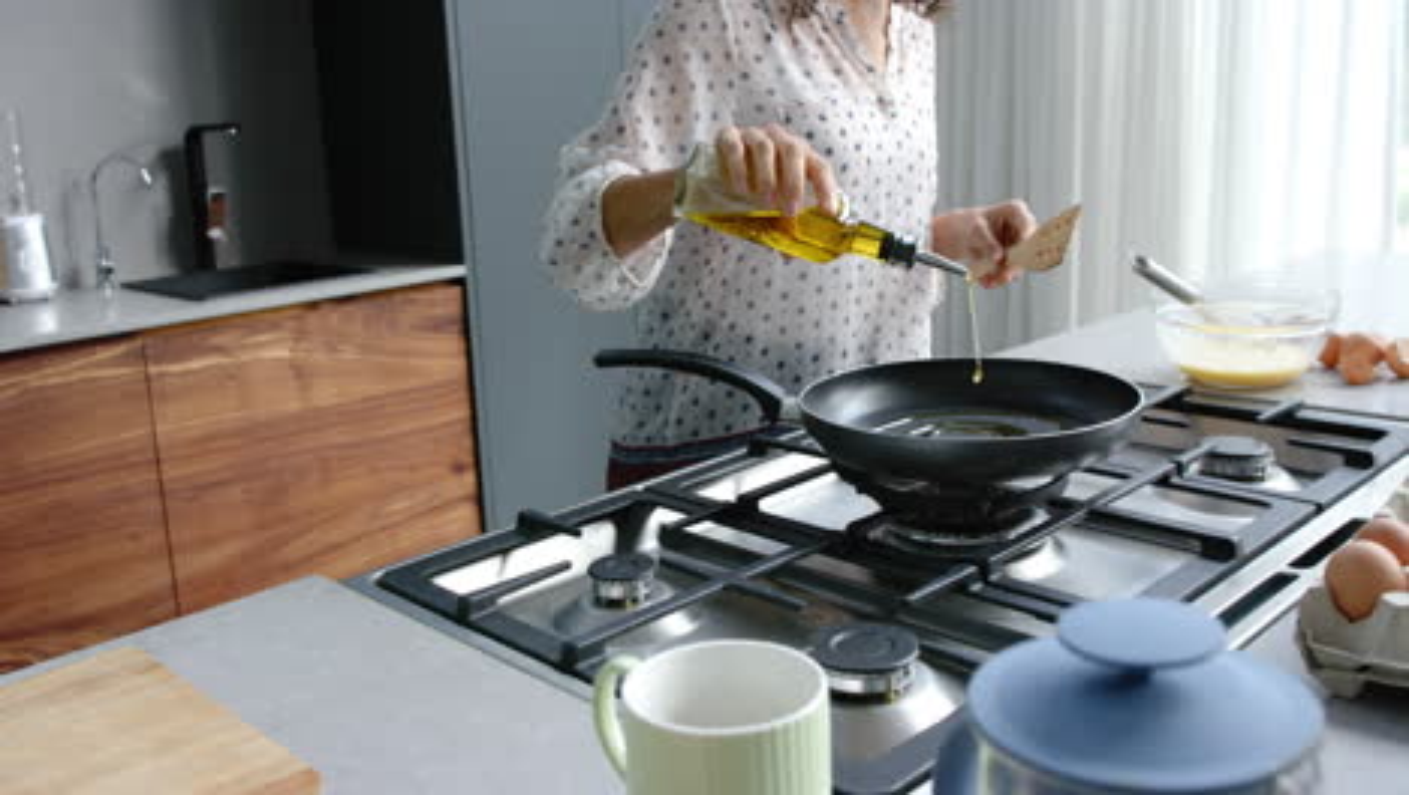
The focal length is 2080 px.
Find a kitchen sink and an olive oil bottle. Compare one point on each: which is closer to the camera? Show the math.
Kitchen sink: pixel (242, 278), depth ≈ 368.3 cm
Olive oil bottle: pixel (793, 230), depth ≈ 196.1 cm
Compare the depths: 196.1 < 368.3
Answer: olive oil bottle
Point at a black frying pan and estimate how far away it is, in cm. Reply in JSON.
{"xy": [937, 417], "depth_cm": 195.5}
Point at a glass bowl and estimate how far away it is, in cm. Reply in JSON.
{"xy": [1244, 338], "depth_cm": 219.1}
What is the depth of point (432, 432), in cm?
348.3
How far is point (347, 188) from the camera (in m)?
3.81
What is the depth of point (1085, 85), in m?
3.96
